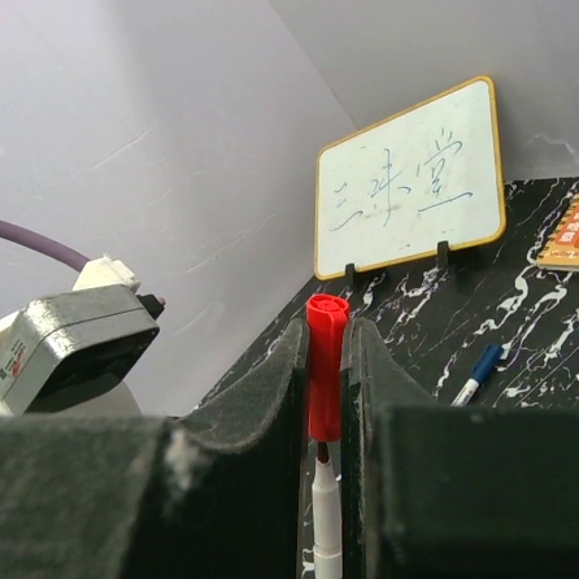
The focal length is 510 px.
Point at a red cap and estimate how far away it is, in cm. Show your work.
Position in the image: (326, 309)
Edges: (327, 295), (327, 440)
Span in the image = 440 - 295 = 145 px
True span: about 4.2 cm
Depth = focal length * true span / span in the image = 510 * 4.2 / 145 = 14.8 cm
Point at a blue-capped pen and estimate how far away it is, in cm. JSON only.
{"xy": [493, 352], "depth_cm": 45.9}
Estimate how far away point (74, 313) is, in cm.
16.3
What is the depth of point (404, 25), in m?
0.645
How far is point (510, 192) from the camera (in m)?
0.656
